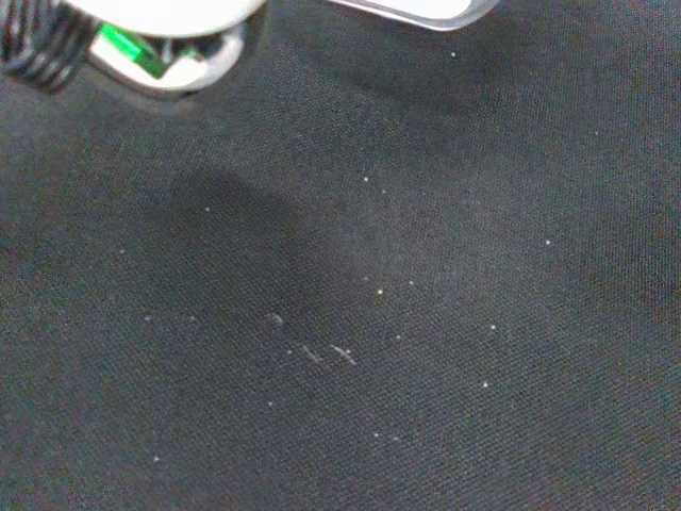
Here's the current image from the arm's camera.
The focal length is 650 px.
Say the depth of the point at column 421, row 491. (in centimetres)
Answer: That's 11.7 cm.
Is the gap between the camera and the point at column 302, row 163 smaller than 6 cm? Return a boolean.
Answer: false
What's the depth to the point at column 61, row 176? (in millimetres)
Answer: It's 134 mm away.
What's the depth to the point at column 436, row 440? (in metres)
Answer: Depth: 0.121 m.
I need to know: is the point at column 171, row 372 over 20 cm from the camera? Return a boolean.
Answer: false
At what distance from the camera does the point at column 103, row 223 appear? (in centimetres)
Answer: It's 13.1 cm away.
